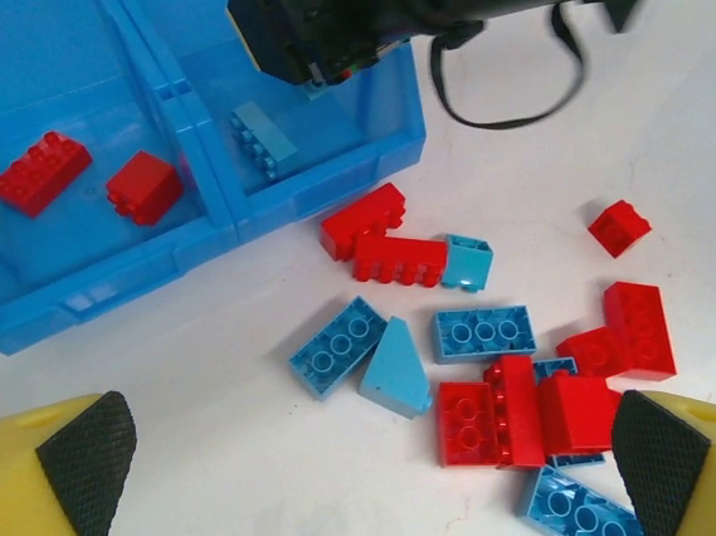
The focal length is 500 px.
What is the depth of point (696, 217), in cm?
41.4
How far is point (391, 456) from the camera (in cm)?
30.4
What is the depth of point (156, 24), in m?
0.423
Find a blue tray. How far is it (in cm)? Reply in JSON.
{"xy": [103, 42], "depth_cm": 40.8}
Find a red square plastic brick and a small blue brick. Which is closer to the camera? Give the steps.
Red square plastic brick: pixel (145, 189), depth: about 34.8 cm
Small blue brick: pixel (394, 384), depth: about 29.5 cm
Depths: 29.5 < 34.8
Closer to the camera: small blue brick
